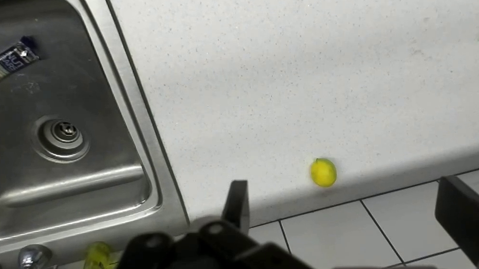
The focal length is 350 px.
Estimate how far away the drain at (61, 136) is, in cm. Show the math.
Real span ≈ 9.2 cm
Edges: (58, 161), (64, 120)
Span in the image = √((64 - 58)² + (161 - 120)²) = 41 px
Depth = focal length · real span / span in the image = 350 · 9.2 / 41 = 78.5 cm
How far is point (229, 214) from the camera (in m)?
0.127
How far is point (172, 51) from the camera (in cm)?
58.8
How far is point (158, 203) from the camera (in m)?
0.734
